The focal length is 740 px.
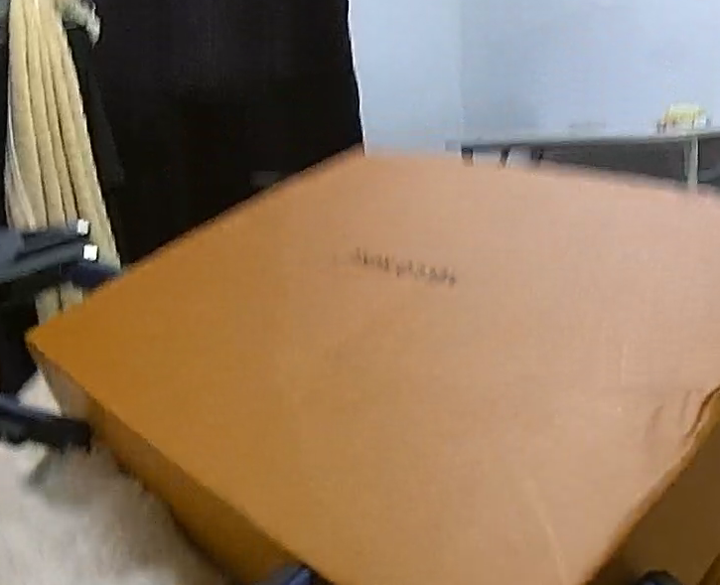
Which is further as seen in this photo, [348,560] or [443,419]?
[443,419]

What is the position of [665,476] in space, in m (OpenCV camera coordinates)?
(0.055, 0.032, 0.119)

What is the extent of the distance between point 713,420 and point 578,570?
0.04 metres

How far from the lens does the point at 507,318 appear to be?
0.17m

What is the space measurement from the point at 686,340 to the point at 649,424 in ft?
0.10

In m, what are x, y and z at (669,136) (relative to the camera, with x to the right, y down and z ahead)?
(0.881, -0.478, 1.952)

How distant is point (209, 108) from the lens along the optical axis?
2.32 meters

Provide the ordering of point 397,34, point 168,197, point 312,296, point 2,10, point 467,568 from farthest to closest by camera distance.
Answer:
point 397,34
point 168,197
point 2,10
point 312,296
point 467,568

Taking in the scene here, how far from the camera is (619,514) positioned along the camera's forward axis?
0.11 m

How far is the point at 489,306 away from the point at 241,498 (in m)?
0.08

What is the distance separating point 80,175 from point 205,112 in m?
0.72

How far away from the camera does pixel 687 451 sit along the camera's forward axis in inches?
4.83

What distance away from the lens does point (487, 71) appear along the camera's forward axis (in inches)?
117.34

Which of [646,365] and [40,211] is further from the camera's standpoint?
[40,211]

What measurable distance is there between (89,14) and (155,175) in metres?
0.56

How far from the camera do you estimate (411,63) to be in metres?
2.97

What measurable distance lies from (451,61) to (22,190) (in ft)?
6.78

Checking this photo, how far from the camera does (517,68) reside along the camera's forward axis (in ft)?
9.37

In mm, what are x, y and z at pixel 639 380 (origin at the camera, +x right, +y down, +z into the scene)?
(58, 18, 142)

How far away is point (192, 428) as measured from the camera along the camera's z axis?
0.17 m

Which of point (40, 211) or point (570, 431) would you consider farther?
point (40, 211)

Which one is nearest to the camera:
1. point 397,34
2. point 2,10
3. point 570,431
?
point 570,431

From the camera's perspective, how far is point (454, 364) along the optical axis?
0.16 m
